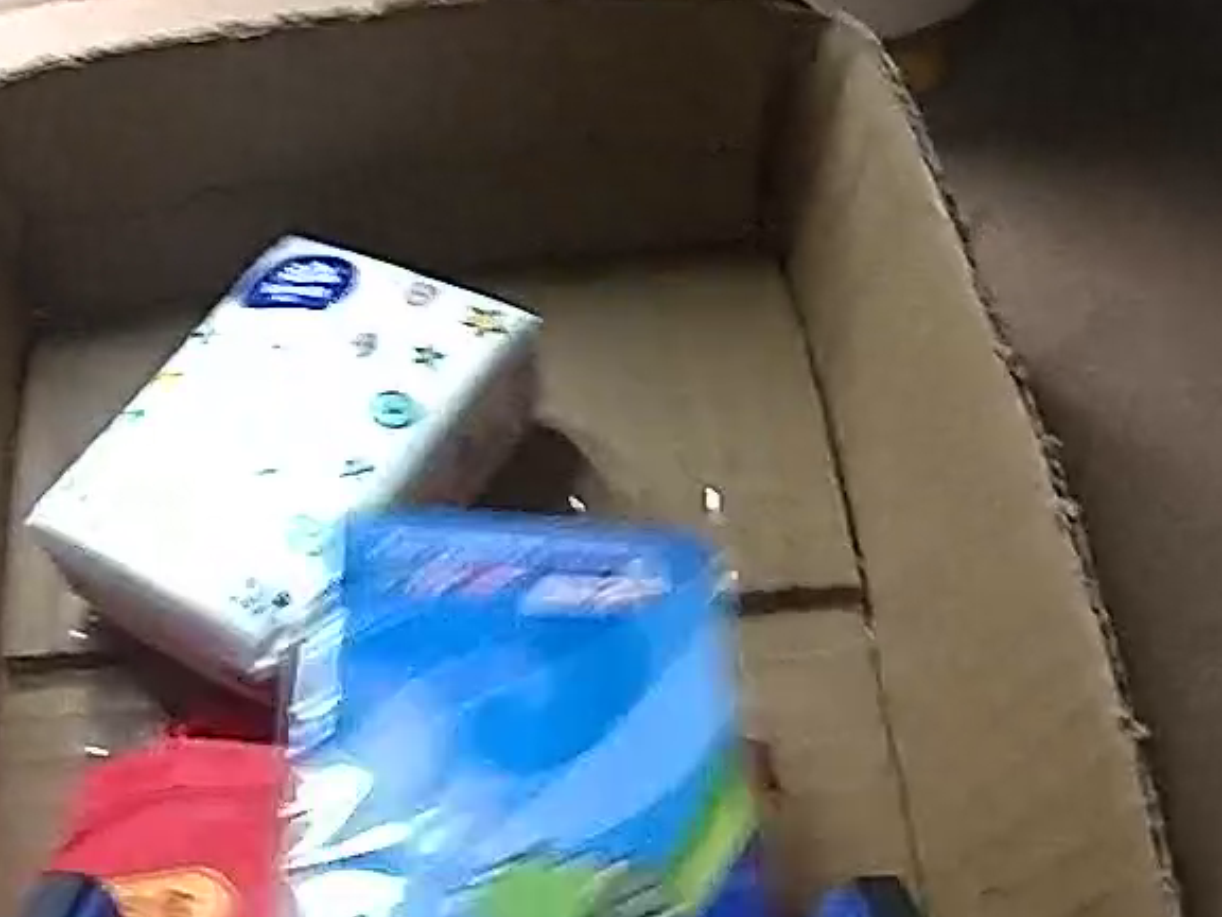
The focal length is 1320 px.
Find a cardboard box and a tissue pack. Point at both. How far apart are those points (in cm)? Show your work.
Cardboard box: at (699, 181), depth ~ 24.3 cm
Tissue pack: at (346, 383), depth ~ 20.9 cm
Gap in the image plane ~ 7.8 cm
Depth gap = 24.3 - 20.9 = 3.4 cm
Distance = sqrt(gap in the image plane**2 + depth gap**2) = sqrt(7.8**2 + 3.4**2) = 8.5 cm
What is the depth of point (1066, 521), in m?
0.160
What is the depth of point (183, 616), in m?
0.194
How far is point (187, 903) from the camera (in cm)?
15.6
